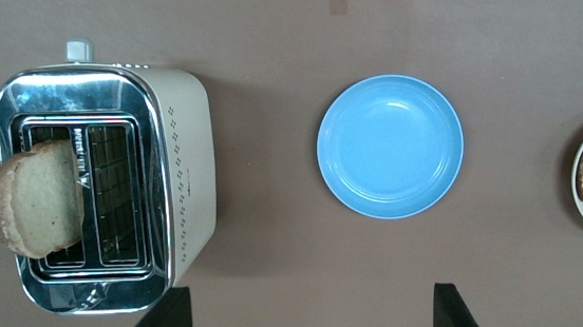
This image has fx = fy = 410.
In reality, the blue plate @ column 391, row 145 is 20.0 centimeters wide.
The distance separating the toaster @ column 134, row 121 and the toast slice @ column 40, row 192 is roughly 10.4 centimeters.
